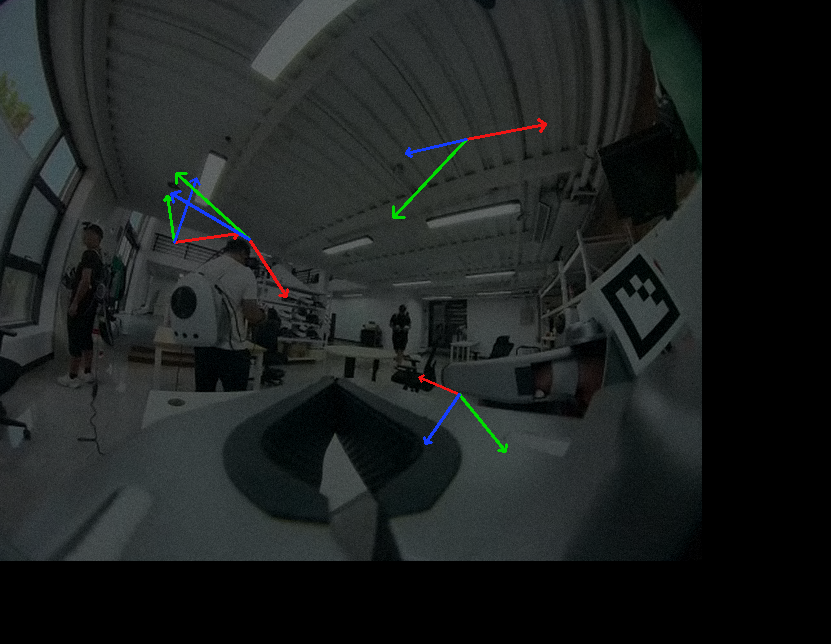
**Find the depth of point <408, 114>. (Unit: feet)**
4.5

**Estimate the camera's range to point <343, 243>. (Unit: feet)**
11.2

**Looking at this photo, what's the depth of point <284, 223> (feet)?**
11.3

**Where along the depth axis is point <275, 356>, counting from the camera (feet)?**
8.1

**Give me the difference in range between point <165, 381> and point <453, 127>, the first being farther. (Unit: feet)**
0.8

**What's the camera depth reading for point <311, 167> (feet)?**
6.8

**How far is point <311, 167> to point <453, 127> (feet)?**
5.0

